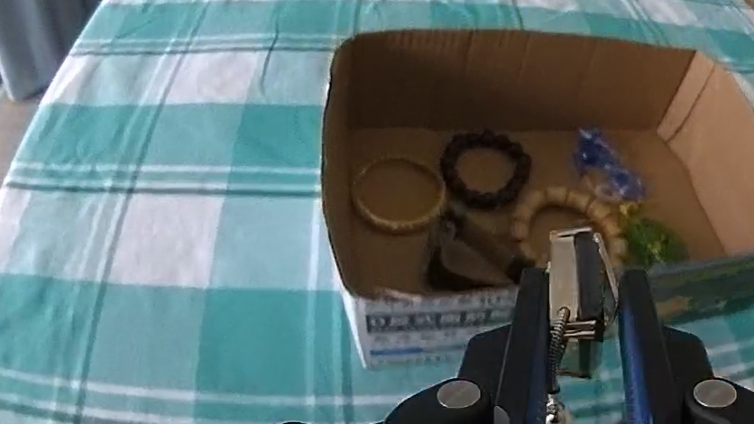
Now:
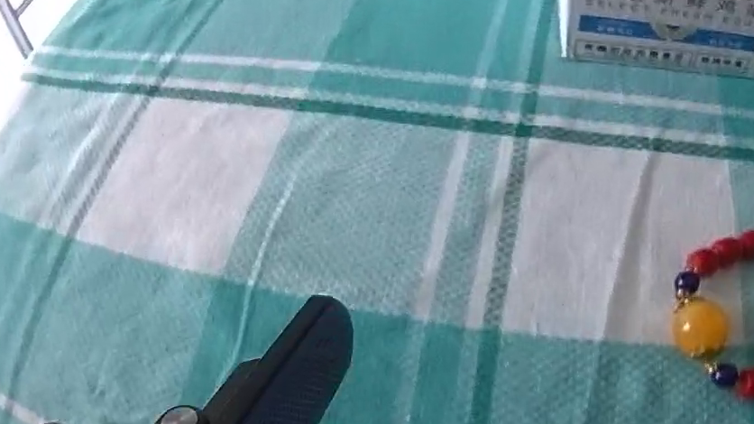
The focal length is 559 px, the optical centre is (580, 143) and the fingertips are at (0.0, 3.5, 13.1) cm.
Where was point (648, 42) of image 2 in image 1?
[422, 355]
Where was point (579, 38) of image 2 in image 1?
[372, 358]
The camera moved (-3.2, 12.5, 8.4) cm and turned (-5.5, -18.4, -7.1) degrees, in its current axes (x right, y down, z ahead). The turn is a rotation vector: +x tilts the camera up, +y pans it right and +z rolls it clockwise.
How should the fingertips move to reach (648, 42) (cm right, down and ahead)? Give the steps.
Same point in image 1: (422, 355)
Lens distortion: too large to triangulate
Estimated depth ≈ 22.8 cm
Right of the camera = (x - centre x) · depth / focal length = (648 - 580) · 22.8 / 559 = 2.8 cm
Down from the camera = (y - centre y) · depth / focal length = (42 - 143) · 22.8 / 559 = -4.1 cm
From the fingertips = (right, down, depth) - fingertips = (2.8, -4.1, 22.8) - (0.0, 3.5, 13.1) = (2.8, -7.6, 9.7) cm
Between the fingers? no
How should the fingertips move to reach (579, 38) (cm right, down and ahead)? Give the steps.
Same point in image 1: (372, 358)
Lens distortion: too large to triangulate
Estimated depth ≈ 22.8 cm
Right of the camera = (x - centre x) · depth / focal length = (579 - 580) · 22.8 / 559 = 0.0 cm
Down from the camera = (y - centre y) · depth / focal length = (38 - 143) · 22.8 / 559 = -4.3 cm
From the fingertips = (right, down, depth) - fingertips = (0.0, -4.3, 22.8) - (0.0, 3.5, 13.1) = (0.0, -7.8, 9.7) cm
Between the fingers? no
